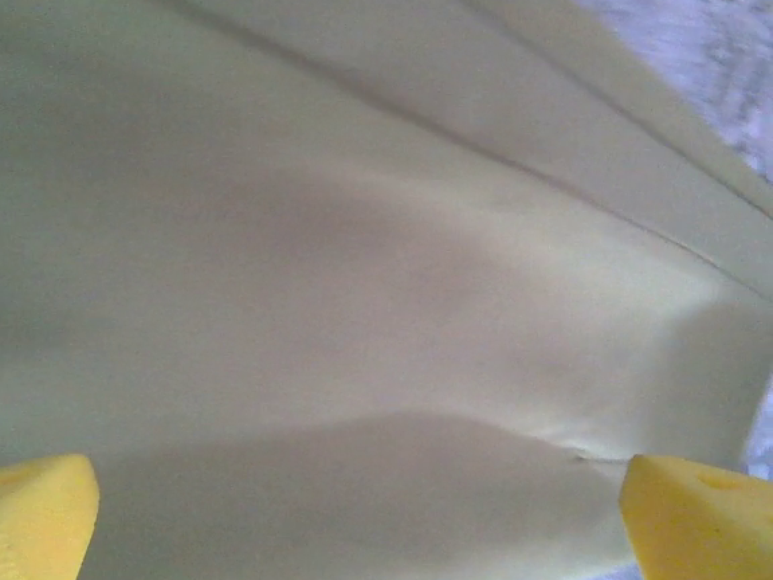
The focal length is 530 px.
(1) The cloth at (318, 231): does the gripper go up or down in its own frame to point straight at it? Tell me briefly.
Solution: Move up.
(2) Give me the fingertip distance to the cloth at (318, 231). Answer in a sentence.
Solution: The Euclidean distance from the gripper fingertips to the cloth at (318, 231) is 7.7 cm.
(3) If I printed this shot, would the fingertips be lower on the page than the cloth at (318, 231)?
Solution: Yes.
